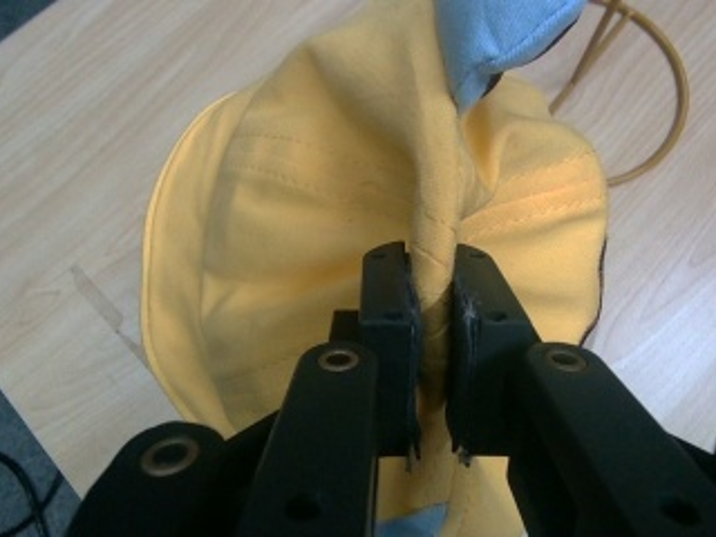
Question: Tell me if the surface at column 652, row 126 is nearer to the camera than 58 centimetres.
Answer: Yep

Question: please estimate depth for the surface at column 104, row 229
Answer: About 33.7 centimetres

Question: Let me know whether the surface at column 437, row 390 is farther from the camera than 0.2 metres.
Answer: Nope

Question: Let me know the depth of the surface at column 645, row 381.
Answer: About 28.8 centimetres

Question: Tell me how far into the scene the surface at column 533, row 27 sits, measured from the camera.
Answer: About 9.4 centimetres

